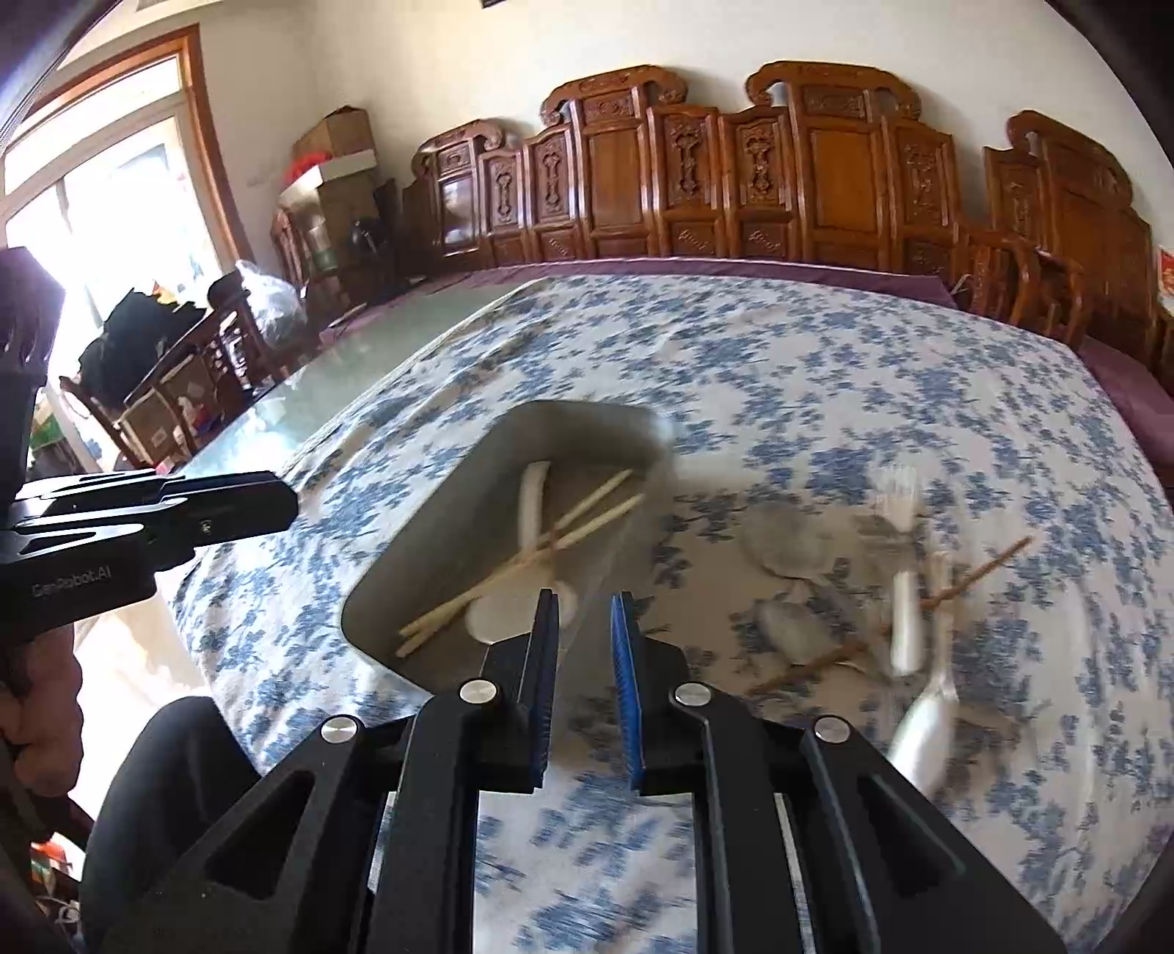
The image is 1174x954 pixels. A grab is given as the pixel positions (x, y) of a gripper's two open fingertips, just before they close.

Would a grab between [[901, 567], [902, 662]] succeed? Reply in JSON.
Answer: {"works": false, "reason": "finger_hits_object"}

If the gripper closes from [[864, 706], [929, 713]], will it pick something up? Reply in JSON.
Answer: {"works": false, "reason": "misses"}

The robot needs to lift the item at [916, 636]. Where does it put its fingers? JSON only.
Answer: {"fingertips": [[871, 622], [931, 633]]}

